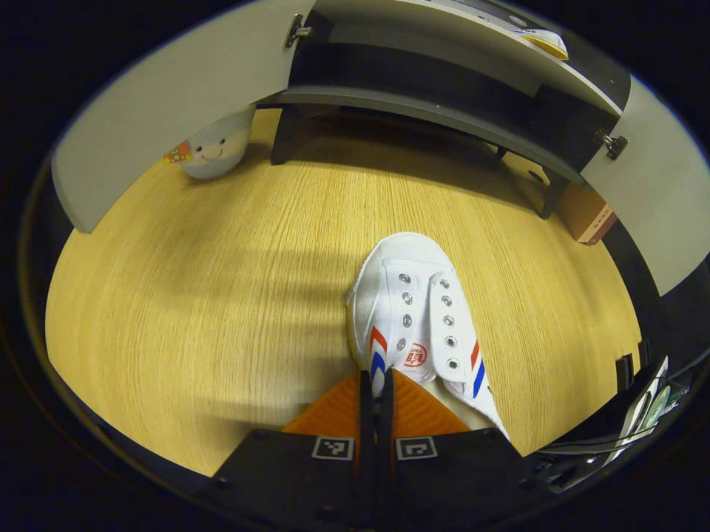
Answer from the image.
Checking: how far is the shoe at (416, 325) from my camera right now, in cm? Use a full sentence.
From the lens, the shoe at (416, 325) is about 15.3 cm away.
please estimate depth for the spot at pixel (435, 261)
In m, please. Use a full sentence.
The spot at pixel (435, 261) lies at roughly 0.199 m from the camera.
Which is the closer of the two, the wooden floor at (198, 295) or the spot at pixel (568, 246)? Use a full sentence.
Of the two, the wooden floor at (198, 295) and the spot at pixel (568, 246), the one nearest the camera is the wooden floor at (198, 295).
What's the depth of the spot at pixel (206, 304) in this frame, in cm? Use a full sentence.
The spot at pixel (206, 304) sits 18.1 cm from the camera.
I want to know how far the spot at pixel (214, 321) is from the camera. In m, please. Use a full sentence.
From the viewpoint of this photo, the spot at pixel (214, 321) is 0.174 m away.
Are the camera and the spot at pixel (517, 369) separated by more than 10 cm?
Yes
